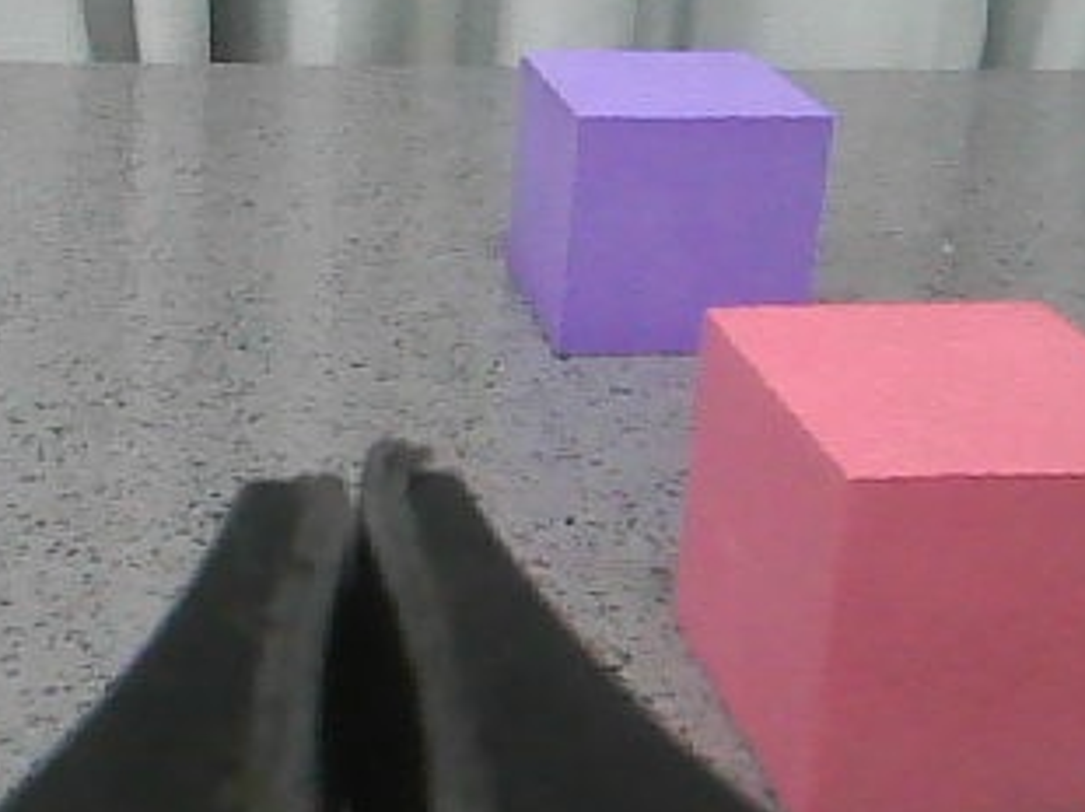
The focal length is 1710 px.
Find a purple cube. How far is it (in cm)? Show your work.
Pixel: (666, 162)
Endpoints: (517, 199), (821, 208)
Size in pixels = sqrt((821 - 517)^2 + (208 - 199)^2) = 304 px
Real size ≈ 7.6 cm
Depth = focal length * real size / size in pixels = 1710 * 7.6 / 304 = 42.8 cm
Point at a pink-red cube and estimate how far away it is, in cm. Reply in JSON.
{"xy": [960, 561], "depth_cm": 23.6}
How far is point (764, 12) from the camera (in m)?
0.688
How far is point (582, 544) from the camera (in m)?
0.324
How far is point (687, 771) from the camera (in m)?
0.078
